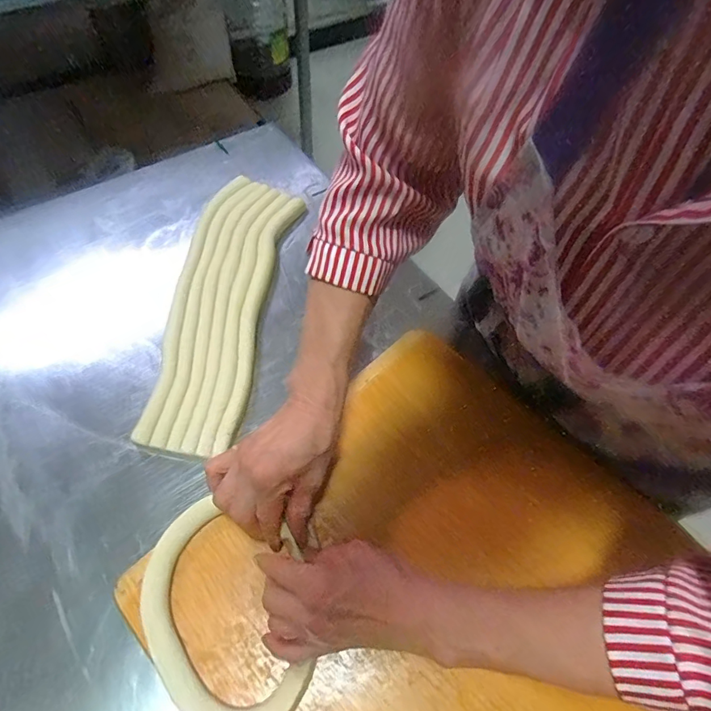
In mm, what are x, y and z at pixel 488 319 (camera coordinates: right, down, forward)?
(140, -37, 478)

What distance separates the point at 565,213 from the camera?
0.758ft

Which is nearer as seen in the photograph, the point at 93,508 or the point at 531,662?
the point at 531,662

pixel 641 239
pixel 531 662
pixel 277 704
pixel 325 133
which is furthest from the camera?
pixel 325 133

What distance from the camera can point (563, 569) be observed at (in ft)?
1.297

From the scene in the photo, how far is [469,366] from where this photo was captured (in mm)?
507

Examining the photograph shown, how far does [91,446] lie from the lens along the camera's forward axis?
1.452 feet

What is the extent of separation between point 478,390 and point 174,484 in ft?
1.076

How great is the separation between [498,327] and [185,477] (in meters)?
0.341

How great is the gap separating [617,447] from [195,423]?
0.398 meters

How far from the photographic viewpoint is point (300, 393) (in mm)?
379

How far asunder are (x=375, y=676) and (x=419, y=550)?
0.104m

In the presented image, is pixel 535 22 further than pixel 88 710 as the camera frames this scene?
No

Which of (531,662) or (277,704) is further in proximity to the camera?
(277,704)

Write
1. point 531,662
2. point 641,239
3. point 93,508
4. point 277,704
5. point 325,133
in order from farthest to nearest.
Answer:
point 325,133 → point 93,508 → point 277,704 → point 531,662 → point 641,239

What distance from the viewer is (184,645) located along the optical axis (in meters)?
0.346

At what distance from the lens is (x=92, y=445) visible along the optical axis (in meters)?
0.443

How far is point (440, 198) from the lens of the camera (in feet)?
1.291

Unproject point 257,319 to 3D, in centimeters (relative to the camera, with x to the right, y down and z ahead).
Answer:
(-11.6, -4.2, 52.7)

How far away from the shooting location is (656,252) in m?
0.215

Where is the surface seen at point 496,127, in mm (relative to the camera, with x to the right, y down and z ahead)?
(76, -123, 248)

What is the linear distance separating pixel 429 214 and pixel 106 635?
1.472ft

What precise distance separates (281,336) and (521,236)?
1.034 ft
